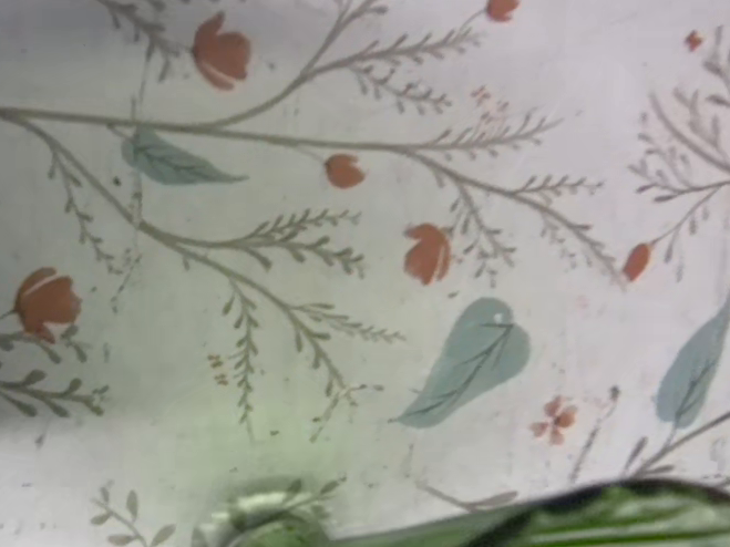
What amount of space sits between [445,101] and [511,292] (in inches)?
1.60

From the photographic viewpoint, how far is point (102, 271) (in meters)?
0.132

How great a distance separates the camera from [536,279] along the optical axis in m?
0.174

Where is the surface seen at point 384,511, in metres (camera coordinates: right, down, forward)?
(0.003, 0.049, 0.162)

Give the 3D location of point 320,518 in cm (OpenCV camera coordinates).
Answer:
(-1.0, 4.9, 15.6)

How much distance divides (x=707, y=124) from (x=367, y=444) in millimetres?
102

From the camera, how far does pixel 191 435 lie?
142mm

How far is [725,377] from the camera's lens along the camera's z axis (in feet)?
0.657

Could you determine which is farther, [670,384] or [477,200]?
[670,384]

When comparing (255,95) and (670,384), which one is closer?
(255,95)

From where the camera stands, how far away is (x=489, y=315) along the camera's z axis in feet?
0.557

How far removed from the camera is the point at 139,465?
0.452 feet

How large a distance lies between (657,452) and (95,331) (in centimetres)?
13.7

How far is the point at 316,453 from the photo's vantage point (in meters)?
0.154

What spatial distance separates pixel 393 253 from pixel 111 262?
5.8 cm

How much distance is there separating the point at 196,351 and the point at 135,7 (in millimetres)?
59

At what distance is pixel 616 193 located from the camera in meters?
0.181

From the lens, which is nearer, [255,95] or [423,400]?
[255,95]

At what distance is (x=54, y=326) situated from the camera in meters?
0.129

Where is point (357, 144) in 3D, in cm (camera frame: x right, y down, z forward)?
(-0.3, -2.3, 15.3)

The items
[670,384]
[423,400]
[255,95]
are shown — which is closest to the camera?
[255,95]

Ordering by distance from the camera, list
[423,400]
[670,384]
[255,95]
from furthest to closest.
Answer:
[670,384] → [423,400] → [255,95]

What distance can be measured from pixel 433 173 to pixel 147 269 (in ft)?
0.201
